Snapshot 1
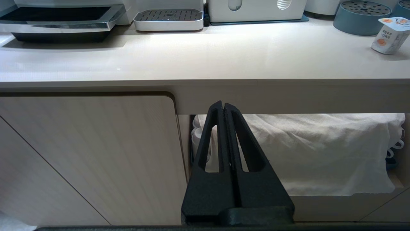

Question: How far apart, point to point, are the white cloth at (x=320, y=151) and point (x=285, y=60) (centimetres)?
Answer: About 43.6 cm.

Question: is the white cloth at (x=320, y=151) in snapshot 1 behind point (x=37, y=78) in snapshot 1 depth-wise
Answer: Yes.

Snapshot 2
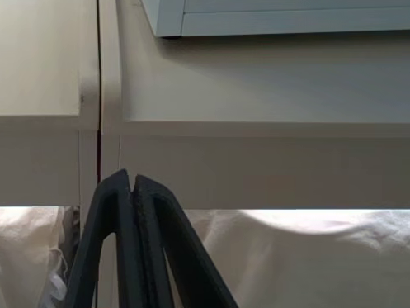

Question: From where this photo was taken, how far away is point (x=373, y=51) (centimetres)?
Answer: About 52.8 cm.

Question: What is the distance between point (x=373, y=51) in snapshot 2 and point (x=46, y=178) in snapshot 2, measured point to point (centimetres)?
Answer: About 30.8 cm.

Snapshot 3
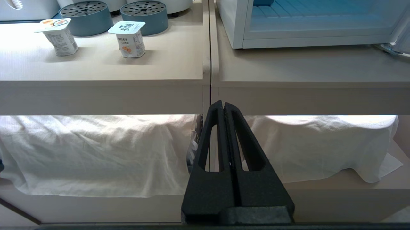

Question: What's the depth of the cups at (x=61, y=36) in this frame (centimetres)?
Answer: About 44.3 cm.

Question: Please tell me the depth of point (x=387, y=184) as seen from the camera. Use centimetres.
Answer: About 79.3 cm.

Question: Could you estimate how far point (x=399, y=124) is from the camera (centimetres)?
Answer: About 90.6 cm.

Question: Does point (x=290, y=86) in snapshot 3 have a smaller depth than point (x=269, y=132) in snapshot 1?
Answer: Yes.

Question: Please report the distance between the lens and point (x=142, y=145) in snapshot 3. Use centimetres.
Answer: About 72.0 cm.

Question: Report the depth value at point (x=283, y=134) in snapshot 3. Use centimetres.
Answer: About 69.3 cm.

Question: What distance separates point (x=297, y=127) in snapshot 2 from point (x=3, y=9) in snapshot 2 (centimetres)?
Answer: About 30.3 cm.

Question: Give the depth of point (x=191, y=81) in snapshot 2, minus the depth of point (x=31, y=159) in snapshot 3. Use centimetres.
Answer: -30.9 cm.

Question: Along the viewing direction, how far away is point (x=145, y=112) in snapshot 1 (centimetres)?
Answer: About 47.0 cm.

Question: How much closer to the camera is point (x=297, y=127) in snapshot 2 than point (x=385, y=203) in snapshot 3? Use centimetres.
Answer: 42.5 cm.

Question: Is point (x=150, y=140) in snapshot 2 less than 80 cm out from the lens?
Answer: Yes.

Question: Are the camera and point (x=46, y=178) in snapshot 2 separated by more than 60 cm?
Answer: No.

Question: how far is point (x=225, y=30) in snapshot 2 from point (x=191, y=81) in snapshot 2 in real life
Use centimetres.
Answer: About 6.3 cm.

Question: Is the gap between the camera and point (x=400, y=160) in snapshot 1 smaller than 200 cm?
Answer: Yes.

